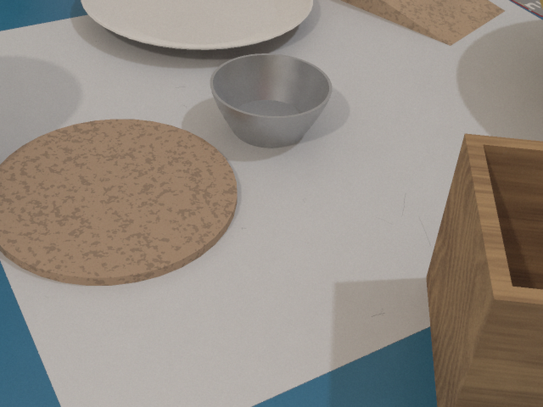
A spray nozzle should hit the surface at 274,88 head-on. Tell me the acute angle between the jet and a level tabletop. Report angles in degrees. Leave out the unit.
27

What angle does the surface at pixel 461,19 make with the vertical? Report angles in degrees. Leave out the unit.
78

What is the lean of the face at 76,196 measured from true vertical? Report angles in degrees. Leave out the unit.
90

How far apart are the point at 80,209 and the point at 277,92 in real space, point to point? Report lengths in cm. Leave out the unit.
12

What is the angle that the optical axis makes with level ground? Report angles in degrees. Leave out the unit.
40

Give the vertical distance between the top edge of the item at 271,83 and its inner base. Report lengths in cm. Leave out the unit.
2

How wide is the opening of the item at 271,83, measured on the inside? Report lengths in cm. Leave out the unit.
5

